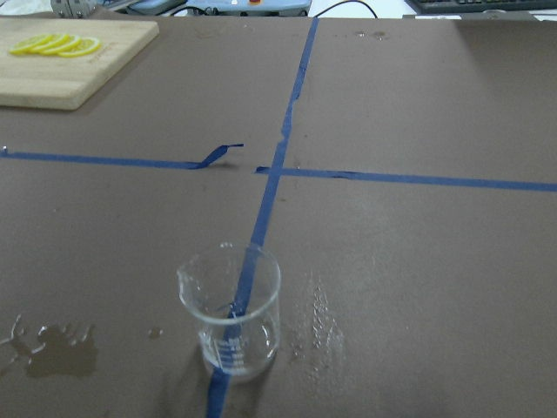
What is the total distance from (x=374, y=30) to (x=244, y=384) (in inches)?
21.13

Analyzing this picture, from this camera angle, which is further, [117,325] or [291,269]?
[291,269]

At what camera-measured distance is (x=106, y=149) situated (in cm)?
38.7

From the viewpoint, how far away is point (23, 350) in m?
0.236

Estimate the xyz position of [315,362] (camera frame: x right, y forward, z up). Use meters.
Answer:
(0.020, 0.225, -0.087)

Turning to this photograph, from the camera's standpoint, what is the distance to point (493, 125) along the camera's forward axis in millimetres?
395

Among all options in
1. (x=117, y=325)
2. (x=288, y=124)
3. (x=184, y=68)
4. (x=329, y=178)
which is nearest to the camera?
(x=117, y=325)

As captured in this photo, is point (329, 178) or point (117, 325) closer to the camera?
point (117, 325)

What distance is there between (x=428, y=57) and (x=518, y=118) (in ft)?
0.531

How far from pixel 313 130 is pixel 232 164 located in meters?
0.093

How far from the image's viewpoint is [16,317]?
252 mm

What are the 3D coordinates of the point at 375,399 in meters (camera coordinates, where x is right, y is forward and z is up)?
(0.050, 0.210, -0.100)

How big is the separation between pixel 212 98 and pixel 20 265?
0.849 ft

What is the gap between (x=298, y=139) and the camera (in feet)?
1.273

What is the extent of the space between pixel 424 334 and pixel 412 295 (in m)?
0.027

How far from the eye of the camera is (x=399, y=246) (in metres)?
0.286

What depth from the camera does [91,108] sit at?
17.59 inches

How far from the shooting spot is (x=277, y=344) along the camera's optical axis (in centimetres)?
23.3

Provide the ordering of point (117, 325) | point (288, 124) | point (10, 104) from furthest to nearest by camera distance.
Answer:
1. point (10, 104)
2. point (288, 124)
3. point (117, 325)

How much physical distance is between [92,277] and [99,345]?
2.15 inches

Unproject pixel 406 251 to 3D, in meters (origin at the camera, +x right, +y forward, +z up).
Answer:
(0.089, 0.282, -0.031)

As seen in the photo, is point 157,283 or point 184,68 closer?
point 157,283

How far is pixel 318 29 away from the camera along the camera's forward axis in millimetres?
602
